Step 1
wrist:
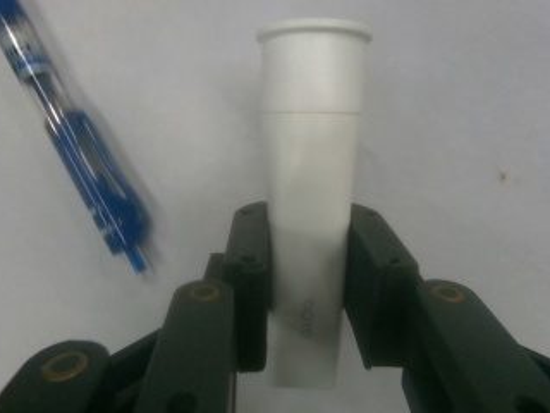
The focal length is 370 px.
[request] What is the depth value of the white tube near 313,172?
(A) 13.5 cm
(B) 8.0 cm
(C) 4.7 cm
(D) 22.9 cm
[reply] B
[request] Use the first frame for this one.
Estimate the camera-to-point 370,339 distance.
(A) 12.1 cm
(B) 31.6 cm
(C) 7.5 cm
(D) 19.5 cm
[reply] C
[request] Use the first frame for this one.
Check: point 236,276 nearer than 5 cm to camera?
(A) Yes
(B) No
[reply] B
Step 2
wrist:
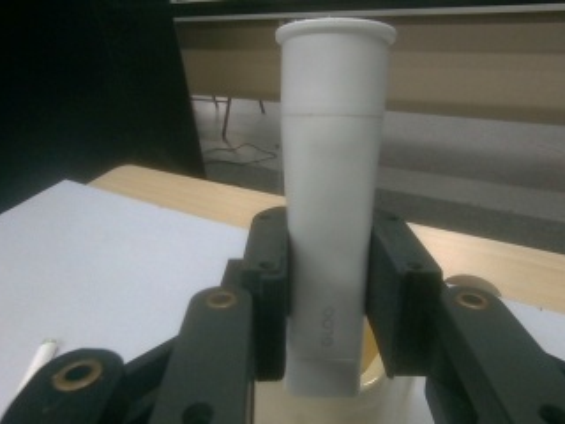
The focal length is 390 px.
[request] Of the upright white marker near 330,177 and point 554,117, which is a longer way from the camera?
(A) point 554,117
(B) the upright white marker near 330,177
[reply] A
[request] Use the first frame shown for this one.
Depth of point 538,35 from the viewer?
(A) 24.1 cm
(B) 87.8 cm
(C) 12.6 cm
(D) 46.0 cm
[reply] C
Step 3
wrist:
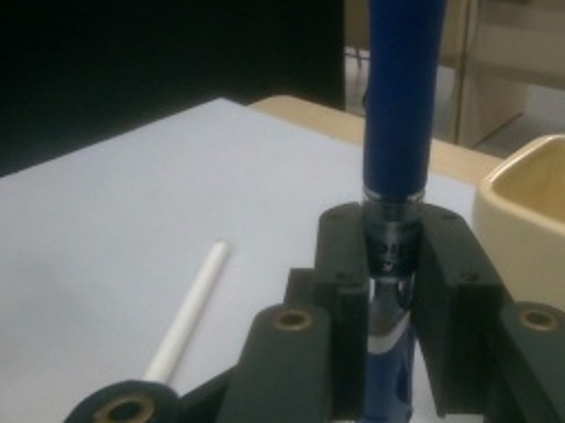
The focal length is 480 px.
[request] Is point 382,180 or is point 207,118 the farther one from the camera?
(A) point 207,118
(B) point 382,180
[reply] A
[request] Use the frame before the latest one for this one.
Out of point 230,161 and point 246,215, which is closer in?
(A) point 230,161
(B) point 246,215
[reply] B
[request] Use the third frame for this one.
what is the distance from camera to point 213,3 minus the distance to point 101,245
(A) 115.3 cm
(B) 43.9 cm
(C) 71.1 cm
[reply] C
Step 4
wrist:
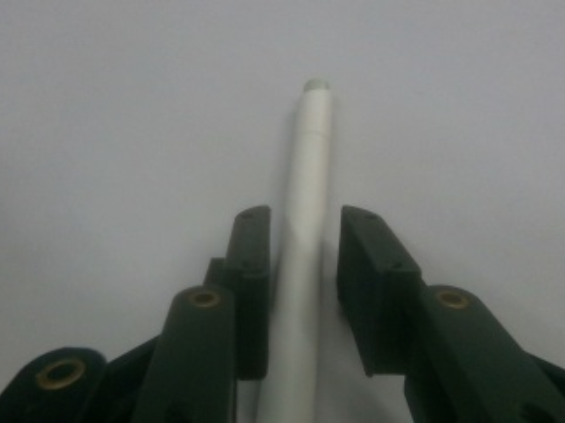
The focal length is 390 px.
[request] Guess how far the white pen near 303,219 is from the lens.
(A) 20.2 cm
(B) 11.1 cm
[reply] B
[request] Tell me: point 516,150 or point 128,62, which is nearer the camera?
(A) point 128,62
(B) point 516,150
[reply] B
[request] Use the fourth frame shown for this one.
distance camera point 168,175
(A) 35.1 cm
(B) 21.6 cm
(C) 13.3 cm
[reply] C
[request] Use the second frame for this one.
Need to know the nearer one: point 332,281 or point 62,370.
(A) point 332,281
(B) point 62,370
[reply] B
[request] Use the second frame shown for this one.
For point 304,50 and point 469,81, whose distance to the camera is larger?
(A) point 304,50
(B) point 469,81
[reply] B
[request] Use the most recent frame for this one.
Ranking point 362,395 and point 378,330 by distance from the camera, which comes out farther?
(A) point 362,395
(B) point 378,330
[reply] A
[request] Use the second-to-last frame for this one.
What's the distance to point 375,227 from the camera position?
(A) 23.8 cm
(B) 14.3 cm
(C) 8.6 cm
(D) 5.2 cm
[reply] C
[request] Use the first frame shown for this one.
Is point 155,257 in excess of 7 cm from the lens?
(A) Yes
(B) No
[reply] A
